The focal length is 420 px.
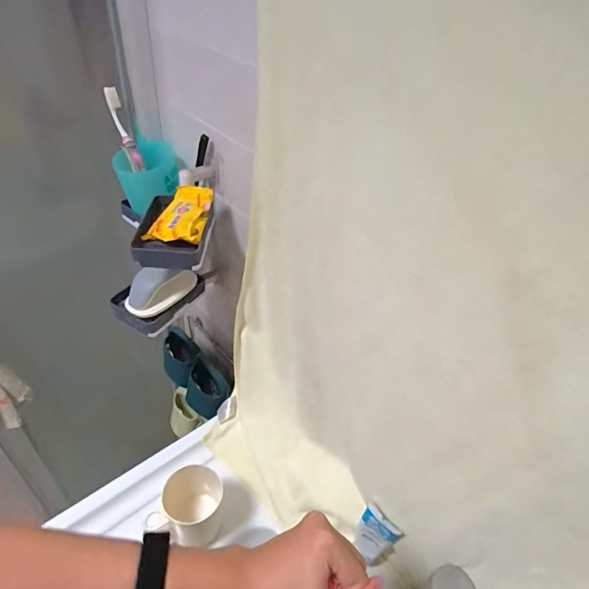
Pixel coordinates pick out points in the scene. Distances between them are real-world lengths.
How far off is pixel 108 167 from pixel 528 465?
0.896 meters

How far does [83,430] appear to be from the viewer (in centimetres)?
127.3

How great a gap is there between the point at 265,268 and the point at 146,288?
0.170 meters

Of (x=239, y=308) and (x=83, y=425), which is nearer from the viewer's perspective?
(x=239, y=308)

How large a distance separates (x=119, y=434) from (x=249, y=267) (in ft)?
3.307

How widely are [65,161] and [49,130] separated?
0.269 feet

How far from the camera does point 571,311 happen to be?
0.802ft

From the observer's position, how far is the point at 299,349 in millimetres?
565

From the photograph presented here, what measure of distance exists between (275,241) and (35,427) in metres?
1.062

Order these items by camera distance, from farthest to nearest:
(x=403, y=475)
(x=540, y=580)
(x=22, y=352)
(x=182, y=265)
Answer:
(x=22, y=352)
(x=182, y=265)
(x=403, y=475)
(x=540, y=580)

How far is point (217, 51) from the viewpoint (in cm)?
57.7

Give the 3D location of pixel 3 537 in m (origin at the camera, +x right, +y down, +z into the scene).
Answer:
(-0.197, 0.164, 0.286)

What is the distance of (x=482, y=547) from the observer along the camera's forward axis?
40.3cm

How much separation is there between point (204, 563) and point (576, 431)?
0.938ft

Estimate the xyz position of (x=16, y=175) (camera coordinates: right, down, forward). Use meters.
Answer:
(-0.544, -0.233, 0.831)

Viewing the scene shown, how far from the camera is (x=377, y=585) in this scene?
0.332 meters

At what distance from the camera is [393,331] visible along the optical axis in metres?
0.366

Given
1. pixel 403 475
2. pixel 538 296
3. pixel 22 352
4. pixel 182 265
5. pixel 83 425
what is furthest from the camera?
pixel 83 425

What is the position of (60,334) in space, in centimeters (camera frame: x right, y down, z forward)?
(-62.4, 10.5, 112.8)

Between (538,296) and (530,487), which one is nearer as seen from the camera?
(538,296)

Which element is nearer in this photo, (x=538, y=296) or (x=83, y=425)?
(x=538, y=296)

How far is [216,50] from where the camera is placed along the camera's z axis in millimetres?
576

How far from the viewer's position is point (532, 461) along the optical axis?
0.303 m
